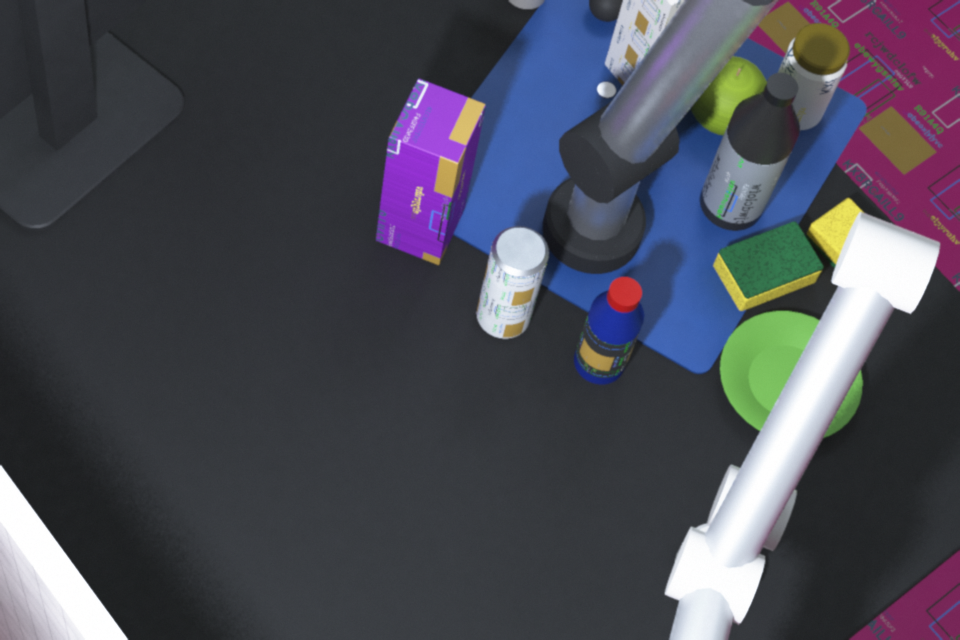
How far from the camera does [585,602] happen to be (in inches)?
69.66

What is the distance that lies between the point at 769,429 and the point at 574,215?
1.692 ft

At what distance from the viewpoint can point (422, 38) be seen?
203.9 centimetres

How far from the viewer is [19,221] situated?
6.152ft

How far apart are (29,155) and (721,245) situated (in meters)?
0.695

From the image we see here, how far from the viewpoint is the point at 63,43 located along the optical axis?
5.867ft

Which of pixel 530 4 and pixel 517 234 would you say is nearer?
pixel 517 234

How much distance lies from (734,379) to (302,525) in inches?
17.39

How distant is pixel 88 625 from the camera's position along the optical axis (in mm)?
1209

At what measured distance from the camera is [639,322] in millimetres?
1789

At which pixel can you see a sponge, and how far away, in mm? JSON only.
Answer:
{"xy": [767, 265], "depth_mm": 1916}

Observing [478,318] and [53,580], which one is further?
[478,318]

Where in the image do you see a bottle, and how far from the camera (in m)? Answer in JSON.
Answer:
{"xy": [752, 155], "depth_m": 1.848}

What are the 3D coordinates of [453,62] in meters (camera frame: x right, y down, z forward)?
(-0.028, -0.269, 2.030)

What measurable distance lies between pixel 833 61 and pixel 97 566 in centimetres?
86.8

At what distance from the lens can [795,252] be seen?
1.927 meters

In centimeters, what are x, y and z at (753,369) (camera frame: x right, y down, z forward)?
(26.7, 4.8, 189.6)

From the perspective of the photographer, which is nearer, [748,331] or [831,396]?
[831,396]

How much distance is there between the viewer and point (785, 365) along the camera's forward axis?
6.240 feet
